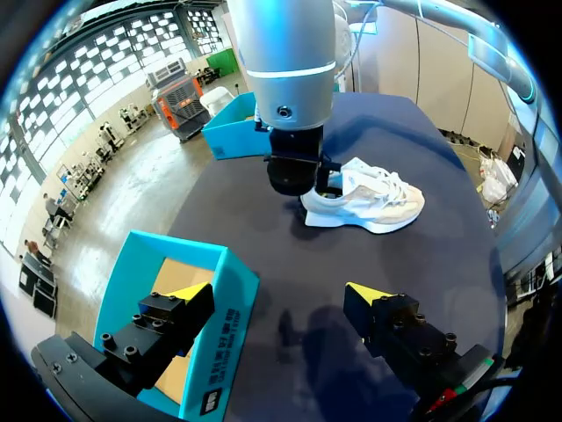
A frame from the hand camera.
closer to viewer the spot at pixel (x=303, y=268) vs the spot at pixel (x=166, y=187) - the spot at pixel (x=303, y=268)
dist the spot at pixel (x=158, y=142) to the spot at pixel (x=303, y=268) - 4705 mm
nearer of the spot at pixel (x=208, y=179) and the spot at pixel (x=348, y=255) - the spot at pixel (x=348, y=255)
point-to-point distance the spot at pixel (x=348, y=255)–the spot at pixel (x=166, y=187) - 2517 mm
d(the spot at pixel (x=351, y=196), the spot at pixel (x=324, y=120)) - 164 mm
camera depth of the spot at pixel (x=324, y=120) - 193 mm
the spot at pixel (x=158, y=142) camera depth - 3523 mm
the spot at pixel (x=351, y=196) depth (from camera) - 315 mm
